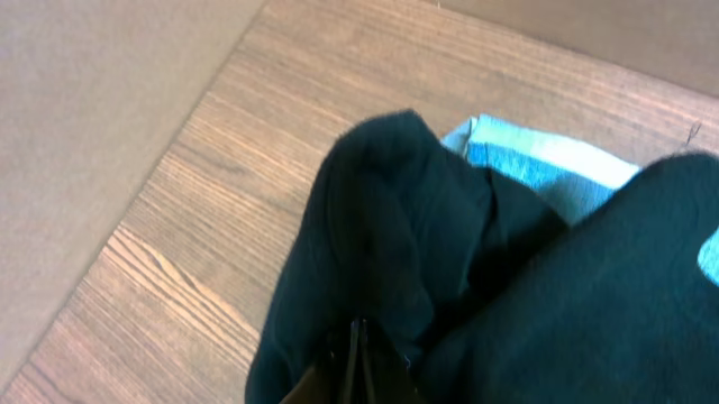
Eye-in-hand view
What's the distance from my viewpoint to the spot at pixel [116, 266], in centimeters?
39.3 centimeters
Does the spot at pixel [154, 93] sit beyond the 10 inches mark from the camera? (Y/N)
Y
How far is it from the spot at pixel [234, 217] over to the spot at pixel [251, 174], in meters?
0.048 meters
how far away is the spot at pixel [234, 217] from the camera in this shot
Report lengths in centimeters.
37.7 centimeters
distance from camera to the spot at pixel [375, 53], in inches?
15.2 inches
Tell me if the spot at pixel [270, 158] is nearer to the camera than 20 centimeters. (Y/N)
N
